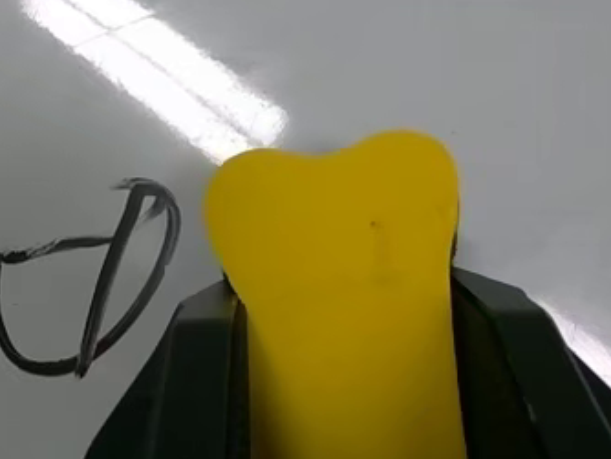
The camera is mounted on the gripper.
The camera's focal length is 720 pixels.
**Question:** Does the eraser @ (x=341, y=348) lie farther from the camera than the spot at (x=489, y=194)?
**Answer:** no

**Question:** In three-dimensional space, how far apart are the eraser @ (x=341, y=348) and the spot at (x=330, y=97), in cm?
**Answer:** 5.0 cm

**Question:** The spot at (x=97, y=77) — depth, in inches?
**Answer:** 4.7 in

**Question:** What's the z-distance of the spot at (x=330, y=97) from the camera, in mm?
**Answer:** 120 mm

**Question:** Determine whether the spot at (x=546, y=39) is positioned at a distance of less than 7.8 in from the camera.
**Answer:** yes

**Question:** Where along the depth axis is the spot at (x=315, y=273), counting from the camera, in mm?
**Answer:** 88 mm

